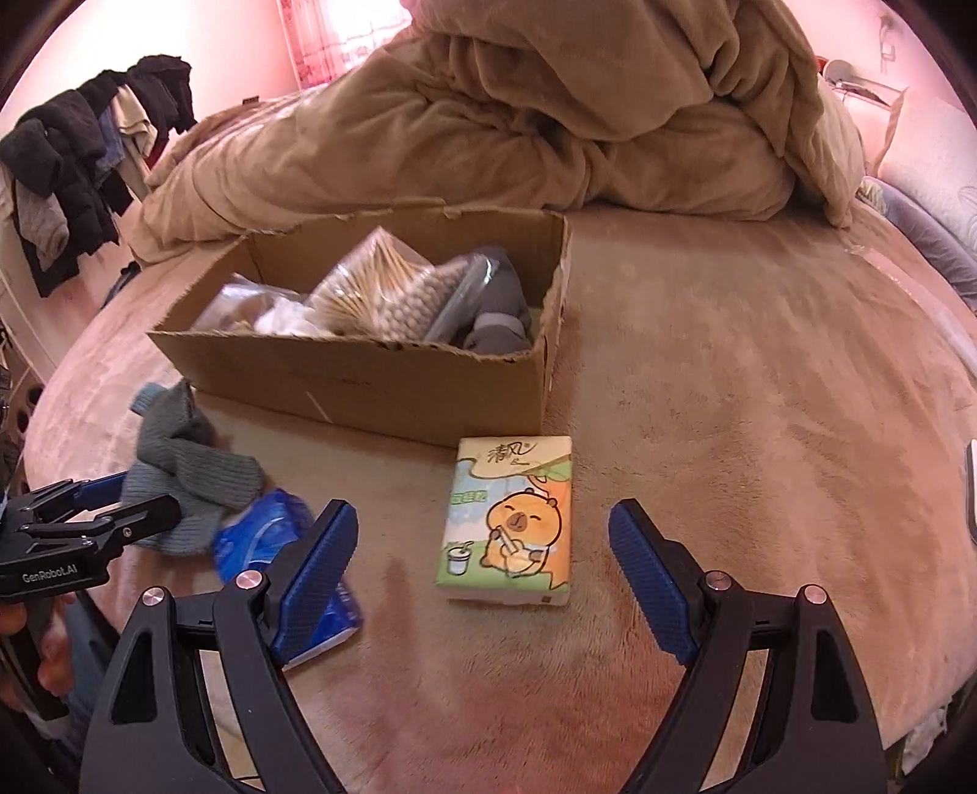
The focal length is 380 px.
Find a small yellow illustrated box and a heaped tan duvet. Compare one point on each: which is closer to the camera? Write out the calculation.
Small yellow illustrated box: pixel (507, 533), depth: about 12.3 cm
Heaped tan duvet: pixel (673, 105), depth: about 22.3 cm
Compare the depths: 12.3 < 22.3
Answer: small yellow illustrated box
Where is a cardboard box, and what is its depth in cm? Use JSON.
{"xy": [422, 393], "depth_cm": 14.4}
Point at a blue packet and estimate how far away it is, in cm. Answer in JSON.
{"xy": [279, 517], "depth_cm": 14.4}
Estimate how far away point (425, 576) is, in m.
0.141
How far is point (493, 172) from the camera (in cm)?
33.0
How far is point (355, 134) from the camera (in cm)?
29.6
